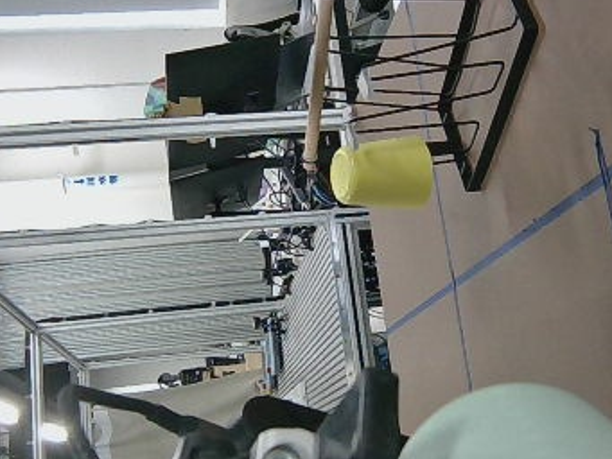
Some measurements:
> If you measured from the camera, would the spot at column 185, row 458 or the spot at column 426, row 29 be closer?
The nearer one is the spot at column 185, row 458.
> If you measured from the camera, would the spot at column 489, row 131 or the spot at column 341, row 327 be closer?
The nearer one is the spot at column 489, row 131.
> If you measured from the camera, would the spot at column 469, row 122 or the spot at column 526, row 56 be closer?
The nearer one is the spot at column 526, row 56.
